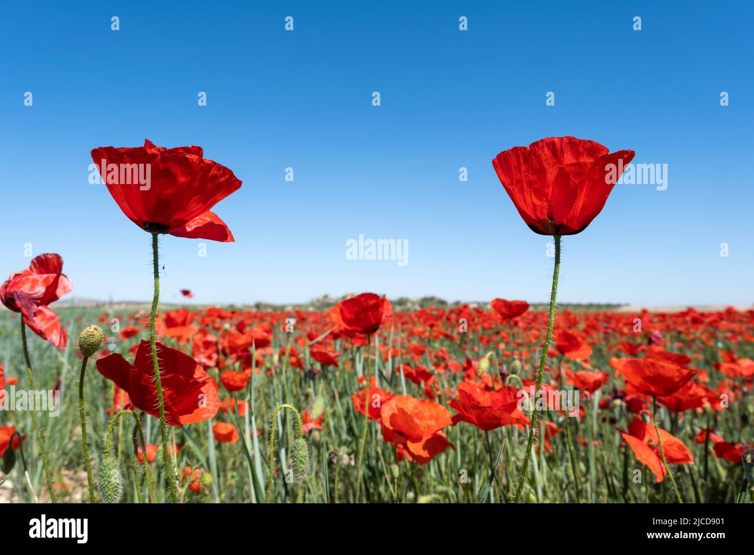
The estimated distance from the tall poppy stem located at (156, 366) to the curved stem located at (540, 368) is 0.159 m.
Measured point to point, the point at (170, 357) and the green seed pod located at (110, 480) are 0.066 m apart.
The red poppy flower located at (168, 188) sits 0.240 m from the camera.
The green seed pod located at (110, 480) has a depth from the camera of 0.257 m.
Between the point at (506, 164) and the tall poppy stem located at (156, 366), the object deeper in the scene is the point at (506, 164).
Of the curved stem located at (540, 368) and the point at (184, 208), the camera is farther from the point at (184, 208).
